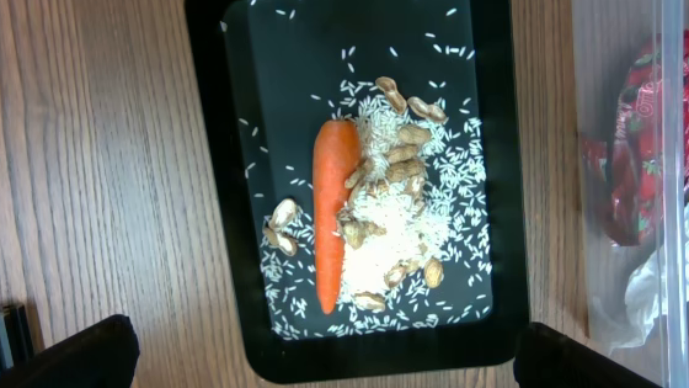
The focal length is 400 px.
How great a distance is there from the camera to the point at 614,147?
257mm

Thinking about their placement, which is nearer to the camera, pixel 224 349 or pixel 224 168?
pixel 224 168

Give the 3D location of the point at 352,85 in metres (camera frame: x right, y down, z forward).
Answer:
(0.005, -0.074, 0.274)

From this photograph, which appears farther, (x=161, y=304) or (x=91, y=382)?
(x=161, y=304)

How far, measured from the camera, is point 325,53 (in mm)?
271

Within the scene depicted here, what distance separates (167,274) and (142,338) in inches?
2.33

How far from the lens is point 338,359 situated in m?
0.301

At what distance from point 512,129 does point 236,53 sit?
0.196 meters

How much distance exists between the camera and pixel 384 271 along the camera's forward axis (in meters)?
0.285

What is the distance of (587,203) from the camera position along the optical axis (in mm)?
286

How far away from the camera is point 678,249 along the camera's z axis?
0.688 feet

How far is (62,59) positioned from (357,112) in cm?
21.5

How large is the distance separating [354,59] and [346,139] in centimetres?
5.9

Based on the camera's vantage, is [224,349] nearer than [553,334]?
No

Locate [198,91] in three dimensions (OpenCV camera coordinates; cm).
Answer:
(-10.0, -7.0, 27.1)

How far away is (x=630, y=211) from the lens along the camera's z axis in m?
0.247

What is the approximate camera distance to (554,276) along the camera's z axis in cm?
29.6

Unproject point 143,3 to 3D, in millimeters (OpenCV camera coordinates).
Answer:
(-139, -132, 269)

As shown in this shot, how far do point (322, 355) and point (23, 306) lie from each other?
242 millimetres

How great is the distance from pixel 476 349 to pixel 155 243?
0.829 feet

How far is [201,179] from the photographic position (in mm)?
287
